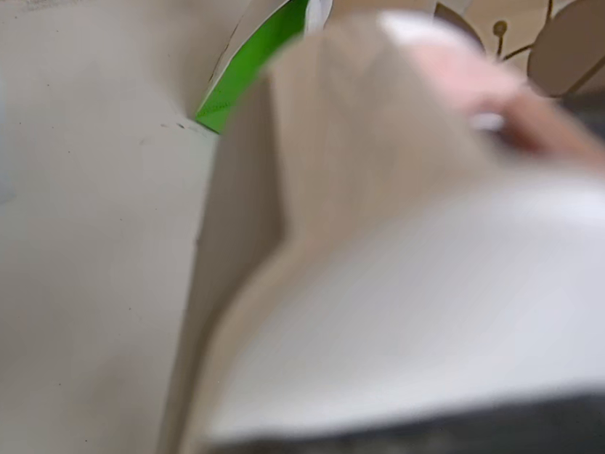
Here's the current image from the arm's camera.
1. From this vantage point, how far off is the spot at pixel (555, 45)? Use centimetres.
~67.0cm
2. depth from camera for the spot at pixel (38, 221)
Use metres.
~0.408m
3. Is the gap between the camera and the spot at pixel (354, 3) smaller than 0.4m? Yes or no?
no
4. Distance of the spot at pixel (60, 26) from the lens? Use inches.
~21.4in
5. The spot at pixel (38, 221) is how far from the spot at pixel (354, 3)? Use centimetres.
~59.6cm
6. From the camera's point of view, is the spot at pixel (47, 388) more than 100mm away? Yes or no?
yes
